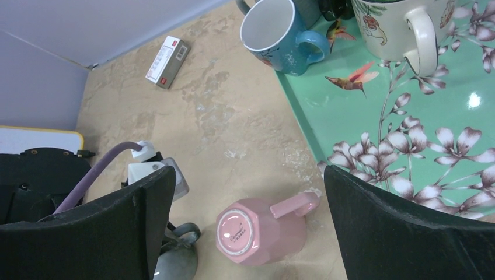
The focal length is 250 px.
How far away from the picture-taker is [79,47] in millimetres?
768

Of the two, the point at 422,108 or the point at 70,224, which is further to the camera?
the point at 422,108

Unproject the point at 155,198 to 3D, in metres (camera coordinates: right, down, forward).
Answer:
(-0.045, 0.026, 0.118)

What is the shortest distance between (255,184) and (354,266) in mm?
295

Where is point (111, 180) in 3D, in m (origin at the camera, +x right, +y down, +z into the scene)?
(-0.341, 0.088, 0.611)

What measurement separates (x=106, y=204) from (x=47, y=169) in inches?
6.67

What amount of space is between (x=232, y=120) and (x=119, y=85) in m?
0.44

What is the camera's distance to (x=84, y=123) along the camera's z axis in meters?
0.77

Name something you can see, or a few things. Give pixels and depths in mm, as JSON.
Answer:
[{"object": "pink mug", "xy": [263, 231], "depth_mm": 262}]

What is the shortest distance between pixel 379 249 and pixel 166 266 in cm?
34.6

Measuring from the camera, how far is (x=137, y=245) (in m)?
0.10

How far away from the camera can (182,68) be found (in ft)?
1.88

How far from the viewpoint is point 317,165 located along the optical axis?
0.34m

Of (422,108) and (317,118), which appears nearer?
(422,108)

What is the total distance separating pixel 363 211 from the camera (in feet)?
0.32

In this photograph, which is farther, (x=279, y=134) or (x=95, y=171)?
(x=279, y=134)

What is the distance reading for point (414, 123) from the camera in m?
0.30

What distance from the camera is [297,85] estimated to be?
0.40 meters
